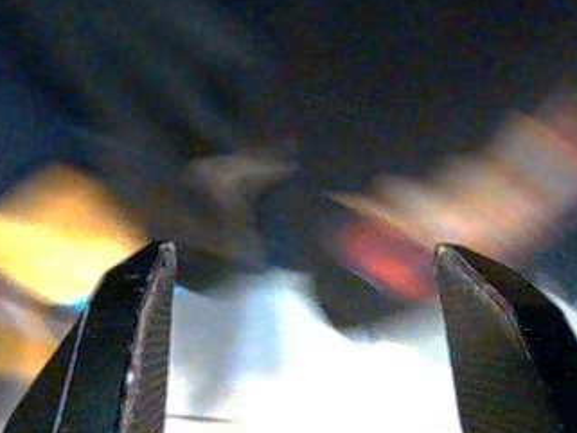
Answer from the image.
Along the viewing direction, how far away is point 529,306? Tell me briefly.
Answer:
Point 529,306 appears at a camera distance of 3.6 inches.
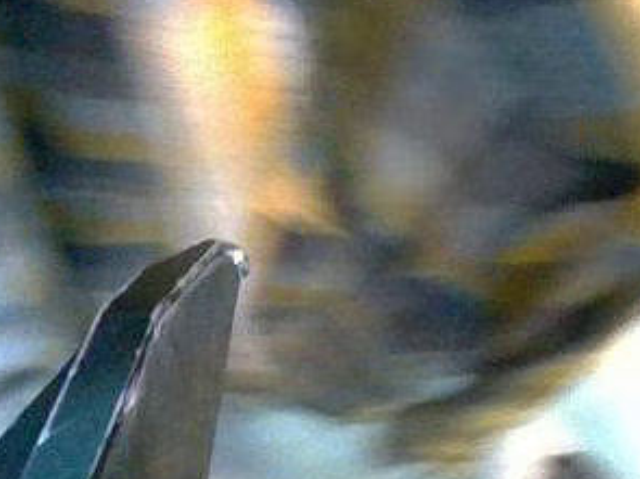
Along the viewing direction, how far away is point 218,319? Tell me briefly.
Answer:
Point 218,319 appears at a camera distance of 4.2 inches.
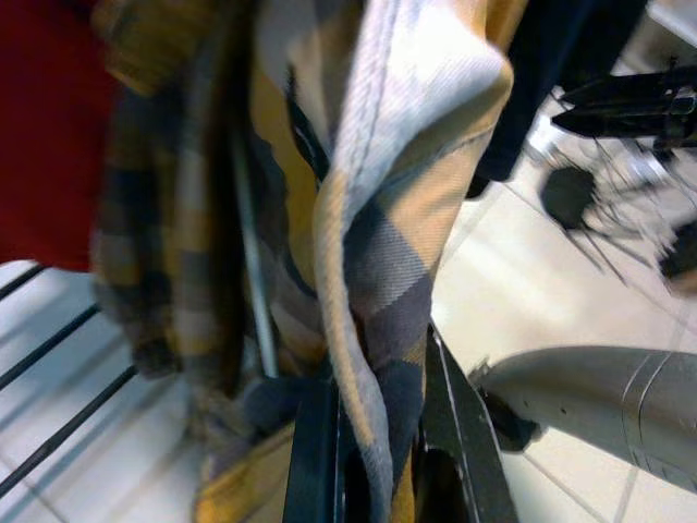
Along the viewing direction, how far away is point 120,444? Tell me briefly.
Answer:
Point 120,444 appears at a camera distance of 25.8 inches.
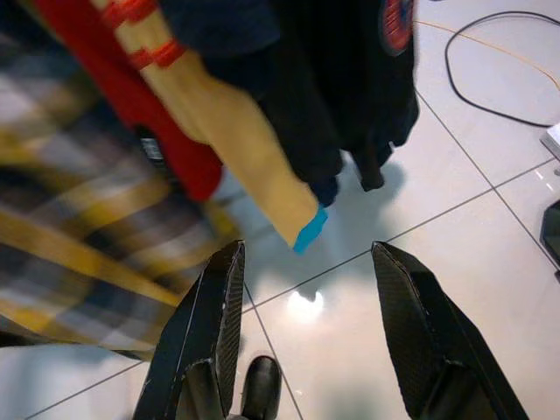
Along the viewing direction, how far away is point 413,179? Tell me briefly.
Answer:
Point 413,179 appears at a camera distance of 32.3 inches.
